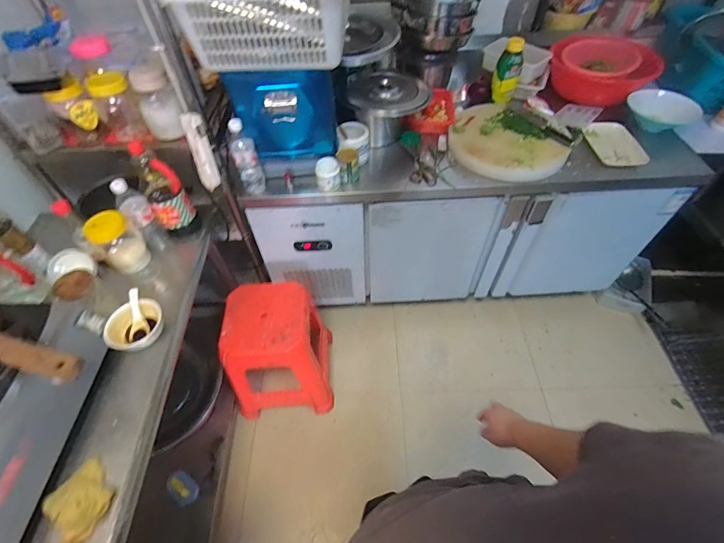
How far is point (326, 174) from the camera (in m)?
1.057
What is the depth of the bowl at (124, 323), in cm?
86.8
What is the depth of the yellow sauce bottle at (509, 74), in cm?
122.4
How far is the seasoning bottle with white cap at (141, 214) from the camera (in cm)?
98.9
